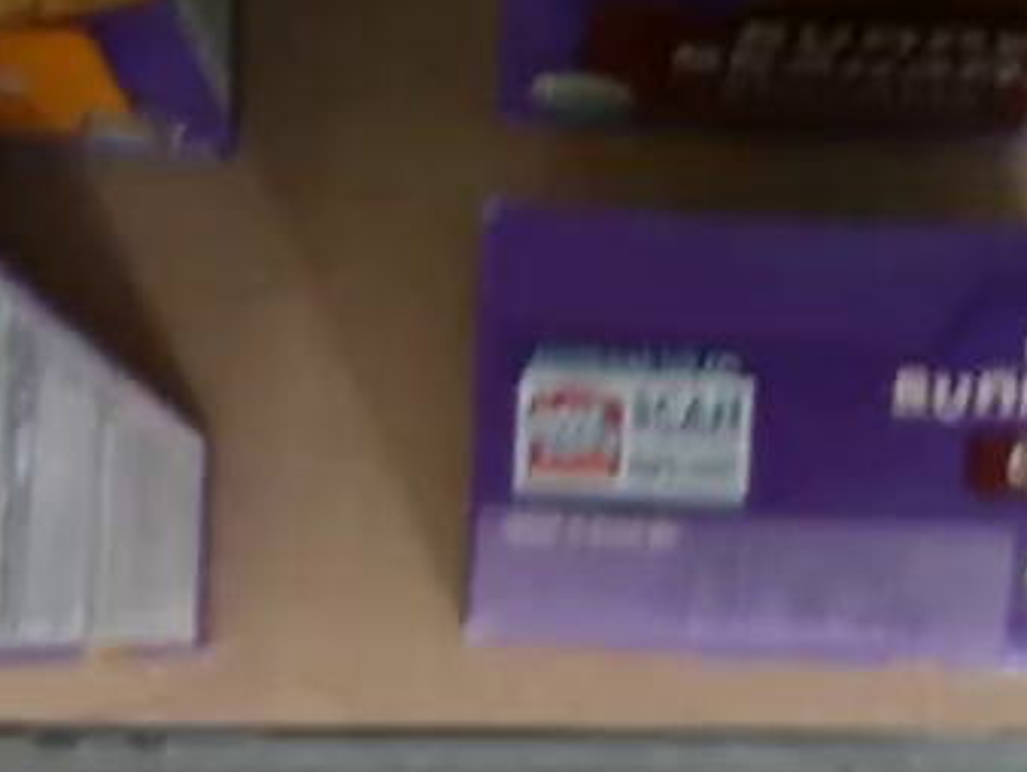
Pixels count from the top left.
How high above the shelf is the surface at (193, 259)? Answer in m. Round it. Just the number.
0.00

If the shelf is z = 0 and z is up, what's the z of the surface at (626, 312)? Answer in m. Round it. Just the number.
0.20

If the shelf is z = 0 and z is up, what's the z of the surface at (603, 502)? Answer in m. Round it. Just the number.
0.20

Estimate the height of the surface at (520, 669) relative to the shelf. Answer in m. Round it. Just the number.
0.00

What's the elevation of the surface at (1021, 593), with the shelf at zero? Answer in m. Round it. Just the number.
0.20

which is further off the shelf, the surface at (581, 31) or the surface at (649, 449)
surface at (649, 449)

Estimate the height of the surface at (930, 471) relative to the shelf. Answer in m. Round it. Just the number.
0.20

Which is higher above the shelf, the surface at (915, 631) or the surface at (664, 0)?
surface at (915, 631)

